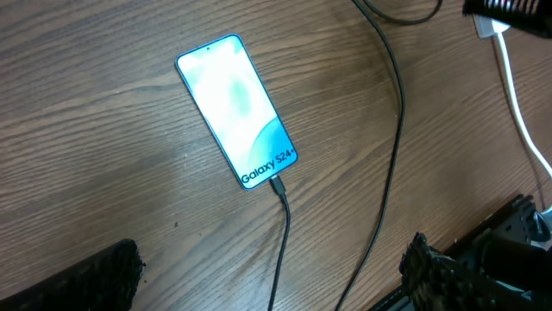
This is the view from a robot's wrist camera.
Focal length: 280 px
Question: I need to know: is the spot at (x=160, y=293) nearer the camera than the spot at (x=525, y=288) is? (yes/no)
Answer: yes

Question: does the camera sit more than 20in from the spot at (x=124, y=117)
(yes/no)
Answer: no

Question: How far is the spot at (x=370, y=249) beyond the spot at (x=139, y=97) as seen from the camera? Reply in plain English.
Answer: The range offset of the spot at (x=370, y=249) beyond the spot at (x=139, y=97) is 4.1in.

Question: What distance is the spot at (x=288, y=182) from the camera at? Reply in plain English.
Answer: The range from the camera to the spot at (x=288, y=182) is 13.1in.

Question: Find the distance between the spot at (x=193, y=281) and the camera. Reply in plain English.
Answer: From where the picture was taken, the spot at (x=193, y=281) is about 11.6in away.

